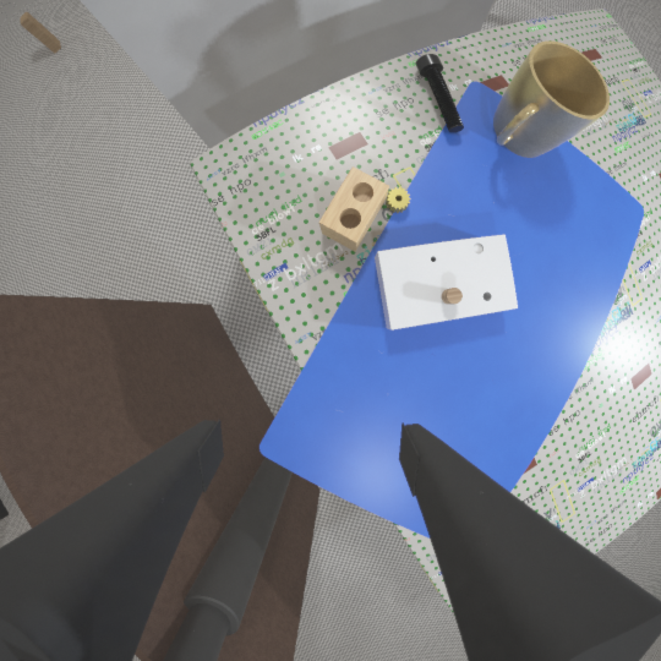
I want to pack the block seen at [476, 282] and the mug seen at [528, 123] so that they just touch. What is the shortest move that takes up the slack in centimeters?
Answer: 10 centimetres
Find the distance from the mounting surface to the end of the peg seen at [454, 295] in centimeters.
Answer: 2 centimetres
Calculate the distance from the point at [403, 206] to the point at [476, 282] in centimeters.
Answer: 11 centimetres
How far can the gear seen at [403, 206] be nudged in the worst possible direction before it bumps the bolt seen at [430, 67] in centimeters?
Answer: 10 centimetres
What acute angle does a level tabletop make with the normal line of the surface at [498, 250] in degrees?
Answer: 90 deg
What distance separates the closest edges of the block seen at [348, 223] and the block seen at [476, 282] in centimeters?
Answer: 2 centimetres
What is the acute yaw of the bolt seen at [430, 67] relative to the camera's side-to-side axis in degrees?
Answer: 75 deg
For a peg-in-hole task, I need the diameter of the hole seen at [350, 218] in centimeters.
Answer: 2 centimetres
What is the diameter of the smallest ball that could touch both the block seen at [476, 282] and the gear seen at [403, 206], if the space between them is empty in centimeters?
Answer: 4 centimetres
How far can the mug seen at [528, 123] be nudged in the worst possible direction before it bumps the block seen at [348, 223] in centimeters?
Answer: 14 centimetres
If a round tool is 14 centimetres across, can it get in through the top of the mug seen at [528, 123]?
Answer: No
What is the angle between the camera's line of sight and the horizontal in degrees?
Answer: 86 deg
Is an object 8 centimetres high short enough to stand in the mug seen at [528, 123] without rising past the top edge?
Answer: Yes
